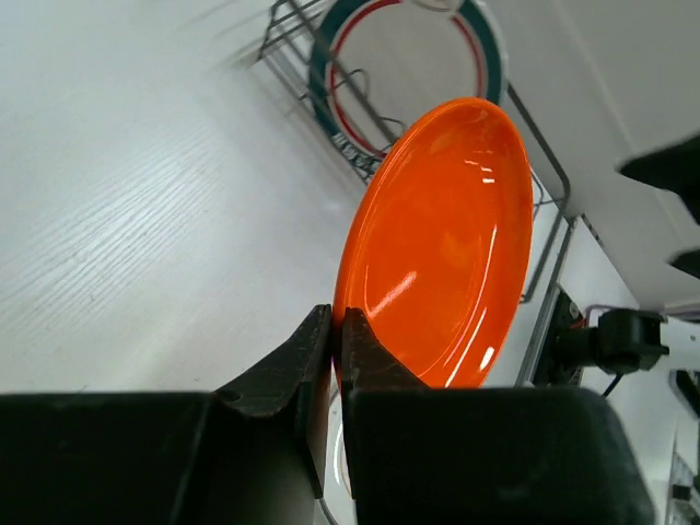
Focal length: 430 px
**Quick one: depth of point <59, 162>?
[1] 7.0 inches
[2] 12.7 inches**
[2] 12.7 inches

**Quick one: depth of point <244, 266>?
[1] 141.9 inches
[2] 15.7 inches
[3] 32.6 inches
[4] 68.0 inches**
[2] 15.7 inches

**Quick one: depth of point <73, 403>?
[1] 0.8 inches
[2] 1.3 inches
[3] 0.5 inches**
[2] 1.3 inches

